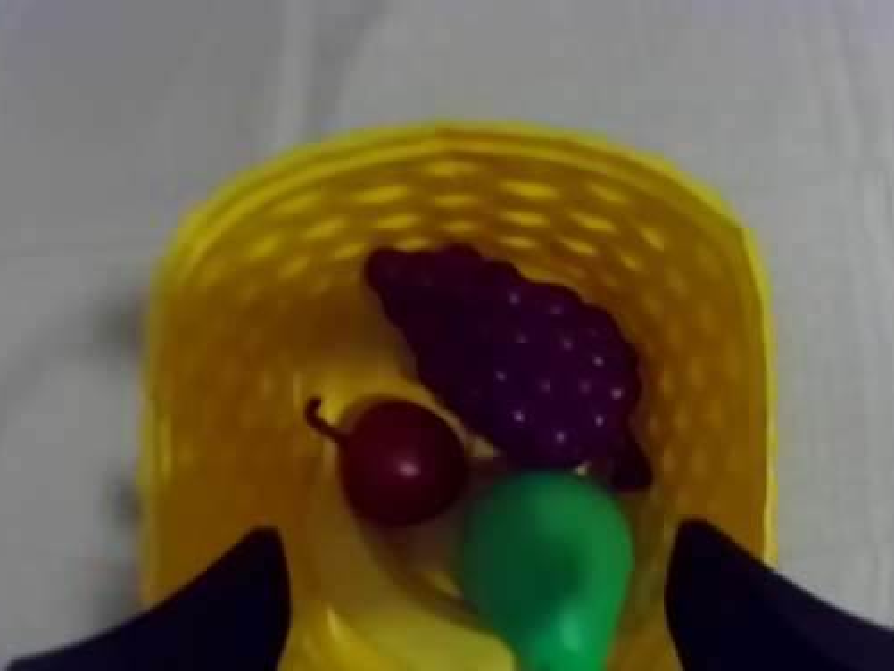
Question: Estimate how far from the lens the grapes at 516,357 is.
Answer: 25.7 cm

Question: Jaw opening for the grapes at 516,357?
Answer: 6.6 cm

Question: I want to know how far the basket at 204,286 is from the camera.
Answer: 22.3 cm

